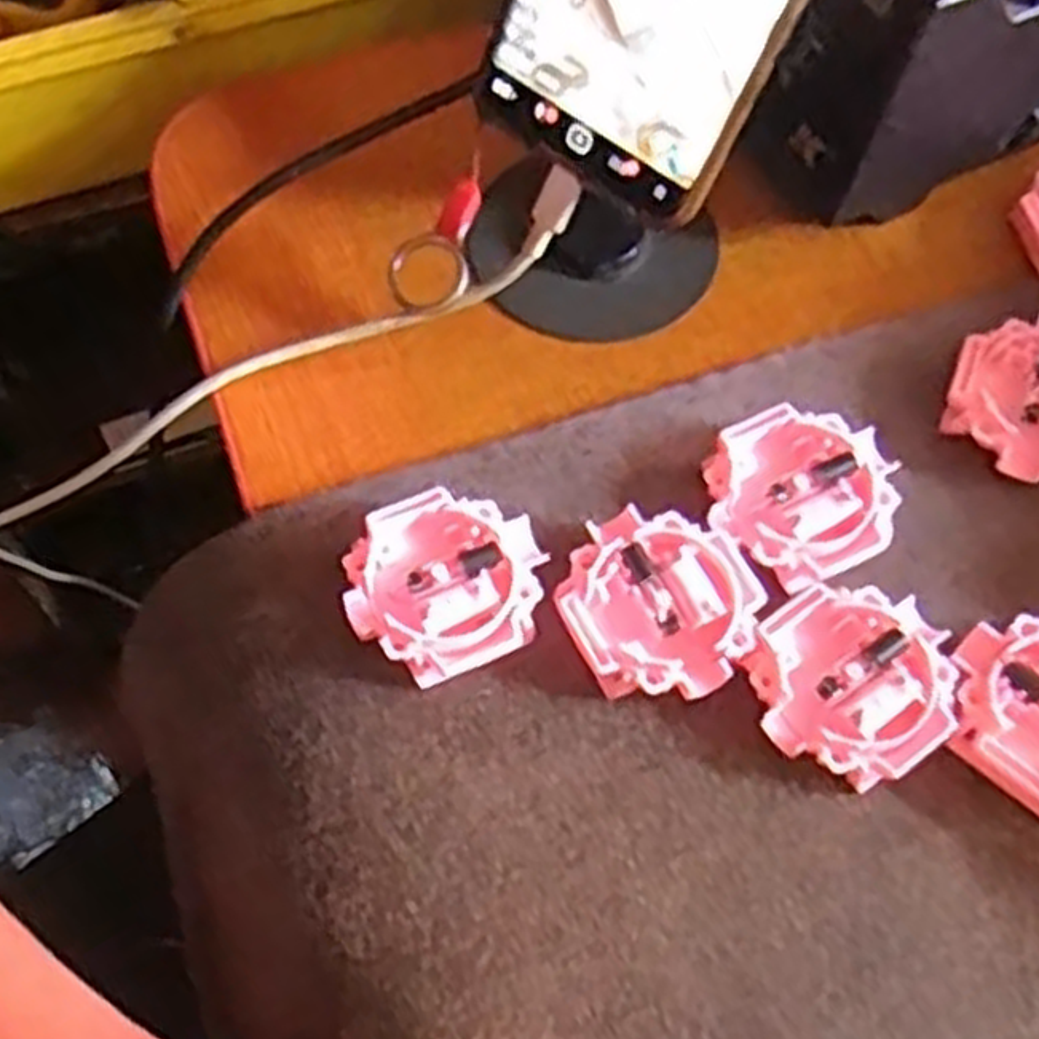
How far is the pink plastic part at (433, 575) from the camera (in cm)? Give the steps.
Edges: (342, 593), (543, 592)
Real size: about 5.6 cm
Apparent size = sqrt((543 - 342)^2 + (593 - 592)^2) = 201 px
Focal length: about 1150 px
Distance from the camera = focal length * real size / apparent size = 1150 * 5.6 / 201 = 32.0 cm
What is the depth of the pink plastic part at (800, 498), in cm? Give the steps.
Edges: (708, 497), (900, 497)
Real size: about 5.6 cm
Apparent size = 900 - 708 = 192 px
Distance from the camera = focal length * real size / apparent size = 1150 * 5.6 / 192 = 33.5 cm
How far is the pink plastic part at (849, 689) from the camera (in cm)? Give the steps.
Edges: (746, 676), (959, 676)
Real size: about 5.7 cm
Apparent size = 959 - 746 = 213 px
Distance from the camera = focal length * real size / apparent size = 1150 * 5.7 / 213 = 30.8 cm
